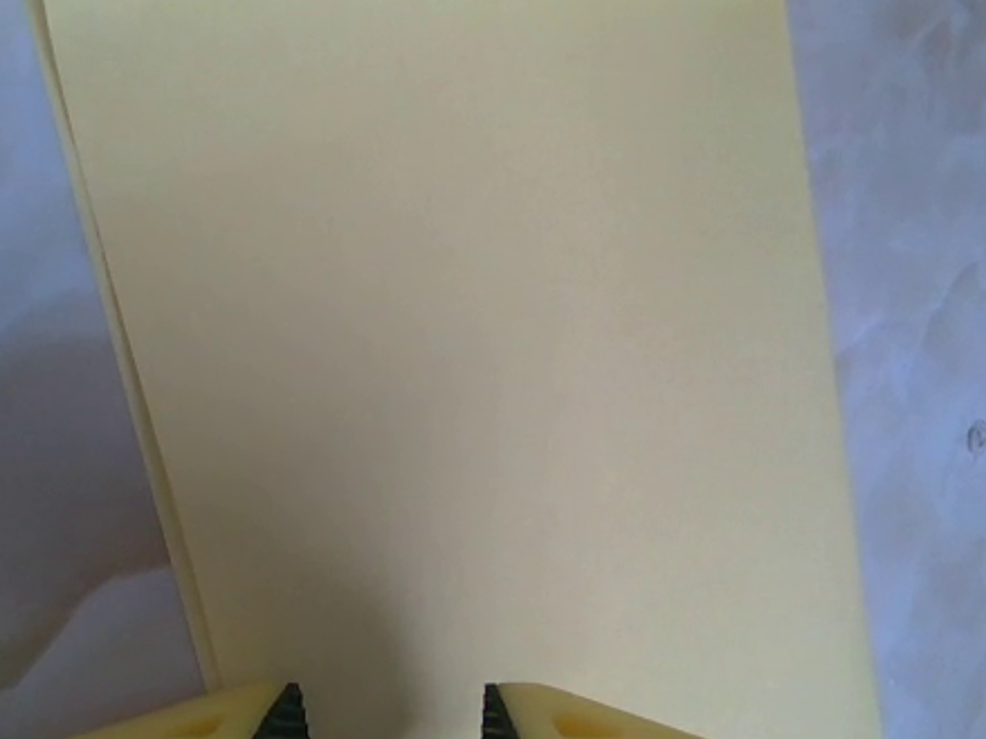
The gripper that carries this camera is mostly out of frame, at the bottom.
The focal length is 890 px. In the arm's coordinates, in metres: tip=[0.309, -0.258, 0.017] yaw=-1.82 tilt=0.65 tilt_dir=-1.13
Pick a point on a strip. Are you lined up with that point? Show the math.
Strip: at (463, 304)
Spot straight below the gripper: (363, 707)
Gap right in the picture ≈ 0.012 m
Gap up in the picture ≈ 0.044 m
Picture right, in the arm's axes = (cos(yaw), sin(yaw)) = (cos(-1.82), sin(-1.82)) = (-0.247, -0.969)
Picture up, in the arm's axes = (-sin(yaw), cos(yaw)) = (0.969, -0.247)
Move = gap right × picture right + gap up × picture up = 0.012 × (-0.247, -0.969) + 0.044 × (0.969, -0.247) = (0.040, -0.022) m
Target = tip + move = (0.309, -0.258) + (0.040, -0.022) = (0.349, -0.280) m
Distance to move = √(0.040² + (-0.022)²) = 0.046 m
Lined up (within 0.02 m)? 0.046 ≥ 0.02, so no
